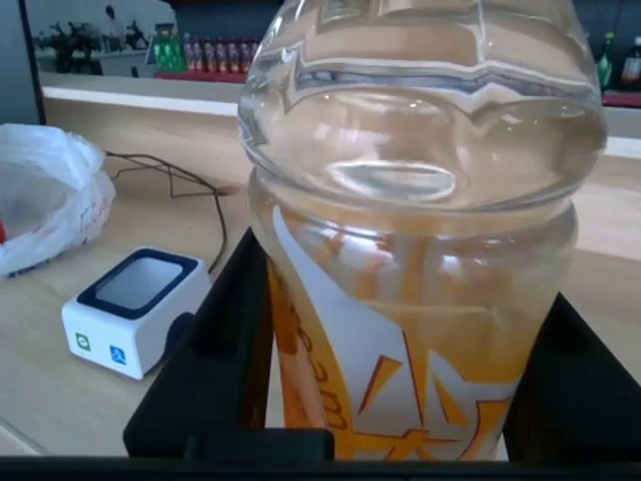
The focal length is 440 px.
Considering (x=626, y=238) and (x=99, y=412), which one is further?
(x=626, y=238)

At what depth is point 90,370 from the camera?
0.431 m

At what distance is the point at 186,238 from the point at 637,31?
180.1 cm

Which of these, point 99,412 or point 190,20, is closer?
point 99,412

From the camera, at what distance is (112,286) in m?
0.441

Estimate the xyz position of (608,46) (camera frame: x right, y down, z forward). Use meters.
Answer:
(1.084, -0.732, 1.565)

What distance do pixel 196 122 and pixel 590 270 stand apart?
688 millimetres

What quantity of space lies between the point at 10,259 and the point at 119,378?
0.899 ft

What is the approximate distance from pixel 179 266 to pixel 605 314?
450mm

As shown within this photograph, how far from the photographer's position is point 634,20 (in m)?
1.540

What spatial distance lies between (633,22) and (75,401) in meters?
2.036

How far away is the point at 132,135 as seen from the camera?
0.927 m

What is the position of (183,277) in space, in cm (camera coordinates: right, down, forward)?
(-13.6, 3.7, 43.9)

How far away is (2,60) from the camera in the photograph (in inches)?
33.42

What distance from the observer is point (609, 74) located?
1.558 metres

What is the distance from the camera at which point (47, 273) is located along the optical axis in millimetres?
594

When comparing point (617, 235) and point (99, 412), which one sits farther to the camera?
point (617, 235)

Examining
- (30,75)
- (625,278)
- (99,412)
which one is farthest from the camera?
(30,75)

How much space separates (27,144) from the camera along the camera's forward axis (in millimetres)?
699

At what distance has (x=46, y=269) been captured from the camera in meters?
0.601

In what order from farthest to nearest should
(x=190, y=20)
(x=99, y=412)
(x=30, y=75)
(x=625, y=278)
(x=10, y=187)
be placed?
(x=190, y=20), (x=30, y=75), (x=10, y=187), (x=625, y=278), (x=99, y=412)

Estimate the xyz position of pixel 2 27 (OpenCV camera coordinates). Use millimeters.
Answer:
(-588, -395, 827)

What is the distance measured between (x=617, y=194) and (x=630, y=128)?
99mm
